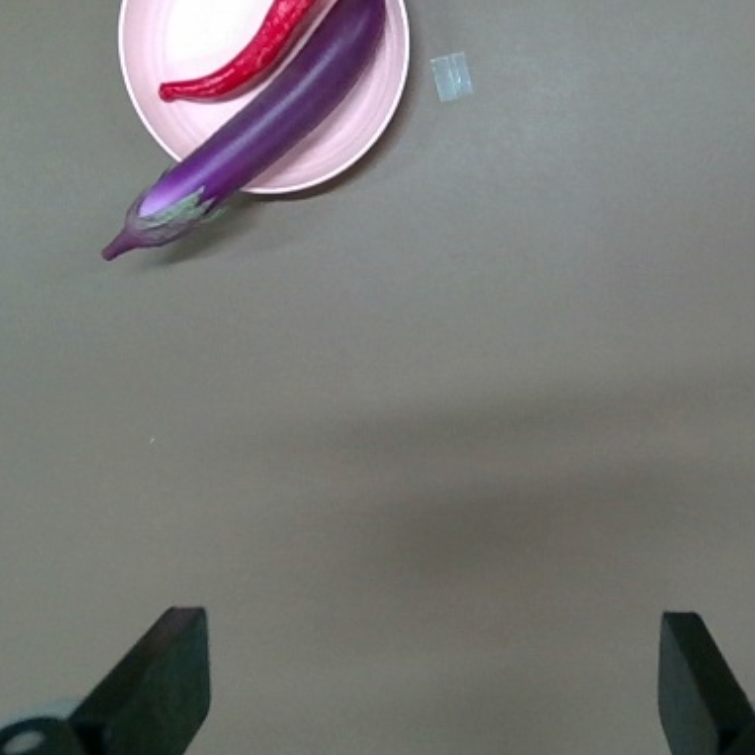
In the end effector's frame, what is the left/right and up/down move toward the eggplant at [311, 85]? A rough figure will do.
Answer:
left 10 centimeters, up 19 centimeters
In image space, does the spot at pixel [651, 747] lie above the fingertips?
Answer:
no
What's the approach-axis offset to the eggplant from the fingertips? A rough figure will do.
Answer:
35 centimeters
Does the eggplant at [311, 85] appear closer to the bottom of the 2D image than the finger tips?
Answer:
no
